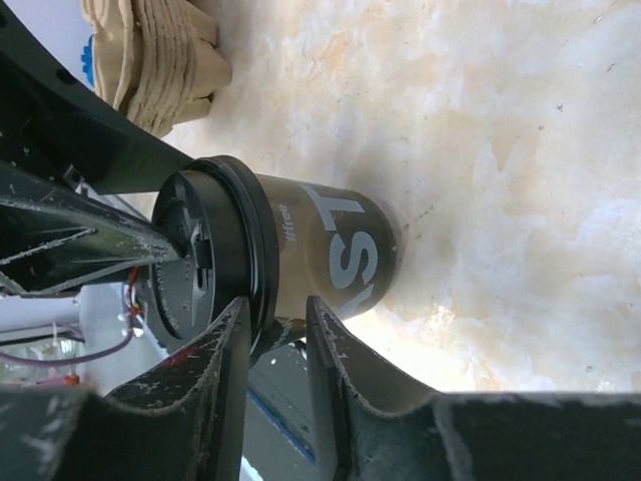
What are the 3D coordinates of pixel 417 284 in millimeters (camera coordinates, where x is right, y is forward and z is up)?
(46, 214, -21)

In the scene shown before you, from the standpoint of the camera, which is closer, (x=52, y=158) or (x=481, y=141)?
(x=481, y=141)

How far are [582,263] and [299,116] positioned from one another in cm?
17.9

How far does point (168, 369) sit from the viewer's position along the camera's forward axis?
0.082 m

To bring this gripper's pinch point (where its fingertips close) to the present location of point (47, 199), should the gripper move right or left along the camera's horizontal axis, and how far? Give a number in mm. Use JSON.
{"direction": "left", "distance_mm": 91}

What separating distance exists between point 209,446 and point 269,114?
0.856 feet

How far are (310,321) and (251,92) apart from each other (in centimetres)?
23.5

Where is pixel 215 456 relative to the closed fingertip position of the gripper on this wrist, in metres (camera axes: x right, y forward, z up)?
(-0.004, -0.075, -0.016)

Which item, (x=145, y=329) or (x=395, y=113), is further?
(x=145, y=329)

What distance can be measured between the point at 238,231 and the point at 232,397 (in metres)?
0.070

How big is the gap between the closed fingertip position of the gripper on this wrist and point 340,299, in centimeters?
4.5

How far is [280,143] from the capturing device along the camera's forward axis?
29.1 centimetres

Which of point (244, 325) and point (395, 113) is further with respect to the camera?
point (395, 113)

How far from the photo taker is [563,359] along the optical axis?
166 millimetres

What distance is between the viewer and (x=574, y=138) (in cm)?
15.9

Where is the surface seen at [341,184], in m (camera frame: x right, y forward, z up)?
(0.011, 0.250, 0.032)

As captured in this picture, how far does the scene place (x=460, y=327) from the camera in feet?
0.648

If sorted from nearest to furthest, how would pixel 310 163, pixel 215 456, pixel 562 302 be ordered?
pixel 215 456
pixel 562 302
pixel 310 163

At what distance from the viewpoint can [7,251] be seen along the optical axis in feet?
0.587

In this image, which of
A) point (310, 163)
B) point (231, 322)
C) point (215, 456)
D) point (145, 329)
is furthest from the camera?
point (145, 329)

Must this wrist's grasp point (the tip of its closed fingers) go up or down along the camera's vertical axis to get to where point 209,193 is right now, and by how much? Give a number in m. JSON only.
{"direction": "up", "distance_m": 0.039}

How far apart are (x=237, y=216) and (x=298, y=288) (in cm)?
3.6

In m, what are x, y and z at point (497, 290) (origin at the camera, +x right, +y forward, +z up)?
(0.073, 0.183, -0.020)

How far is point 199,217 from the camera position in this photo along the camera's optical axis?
15.6cm

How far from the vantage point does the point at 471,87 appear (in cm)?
18.7

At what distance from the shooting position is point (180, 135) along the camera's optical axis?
0.411 m

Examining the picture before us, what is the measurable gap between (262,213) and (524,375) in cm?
12.2
